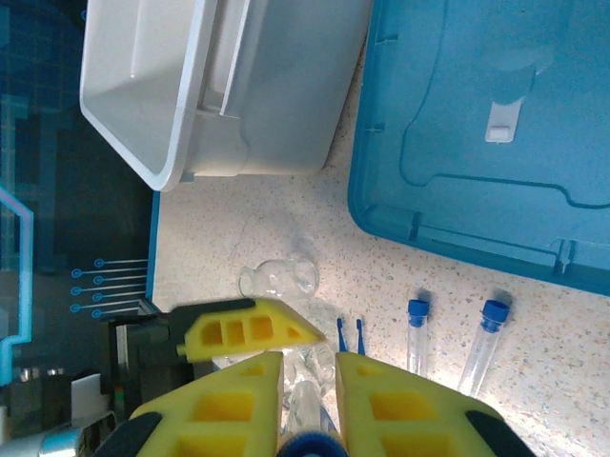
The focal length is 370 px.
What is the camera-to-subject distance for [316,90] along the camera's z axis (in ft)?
1.075

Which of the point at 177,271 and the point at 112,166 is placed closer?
the point at 177,271

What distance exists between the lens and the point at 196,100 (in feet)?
0.816

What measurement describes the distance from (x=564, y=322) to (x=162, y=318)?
0.784 ft

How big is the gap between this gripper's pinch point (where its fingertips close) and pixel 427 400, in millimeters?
33

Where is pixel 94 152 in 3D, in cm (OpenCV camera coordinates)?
(-39.5, -14.9, 69.1)

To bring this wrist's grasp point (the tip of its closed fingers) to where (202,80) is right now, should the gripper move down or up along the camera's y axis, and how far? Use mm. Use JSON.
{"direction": "up", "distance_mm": 136}

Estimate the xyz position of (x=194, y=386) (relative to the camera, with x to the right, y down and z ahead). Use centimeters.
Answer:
(-2.2, 3.0, 7.2)

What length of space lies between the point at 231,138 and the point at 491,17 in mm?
205

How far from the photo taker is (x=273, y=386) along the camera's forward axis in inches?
2.82

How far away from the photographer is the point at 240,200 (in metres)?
0.510

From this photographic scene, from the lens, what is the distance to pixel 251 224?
49.0cm

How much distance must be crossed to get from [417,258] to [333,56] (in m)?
0.188

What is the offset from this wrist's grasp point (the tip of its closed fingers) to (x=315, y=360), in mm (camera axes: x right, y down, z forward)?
(9, 99, 295)

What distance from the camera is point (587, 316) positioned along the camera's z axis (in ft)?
0.733

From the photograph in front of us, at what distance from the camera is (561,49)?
22.8 centimetres

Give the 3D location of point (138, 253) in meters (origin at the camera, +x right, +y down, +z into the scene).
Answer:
(-0.357, 0.046, 0.791)

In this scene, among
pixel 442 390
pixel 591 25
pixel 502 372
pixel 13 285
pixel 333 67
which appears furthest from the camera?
pixel 13 285

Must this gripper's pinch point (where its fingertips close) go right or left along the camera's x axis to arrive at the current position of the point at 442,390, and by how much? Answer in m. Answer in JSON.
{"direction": "right", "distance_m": 0.024}

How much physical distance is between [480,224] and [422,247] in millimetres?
46

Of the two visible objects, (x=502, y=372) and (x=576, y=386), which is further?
(x=502, y=372)

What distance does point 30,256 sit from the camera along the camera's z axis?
66.2cm

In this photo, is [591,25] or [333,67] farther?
[333,67]

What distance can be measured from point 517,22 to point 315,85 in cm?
15.4

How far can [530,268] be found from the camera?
0.237 metres

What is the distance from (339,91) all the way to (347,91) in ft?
0.045

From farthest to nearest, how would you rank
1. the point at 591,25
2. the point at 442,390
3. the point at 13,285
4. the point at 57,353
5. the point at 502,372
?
the point at 57,353
the point at 13,285
the point at 502,372
the point at 591,25
the point at 442,390
